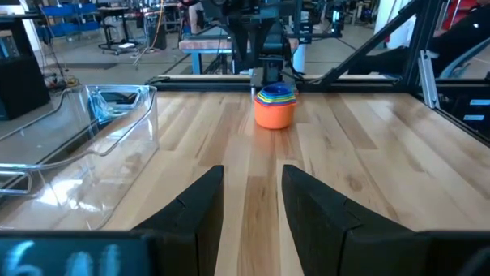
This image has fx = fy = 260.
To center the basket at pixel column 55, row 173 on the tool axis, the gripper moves 0.191 m left and 0.075 m down.
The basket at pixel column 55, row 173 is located 0.247 m from the end effector's fingertips.
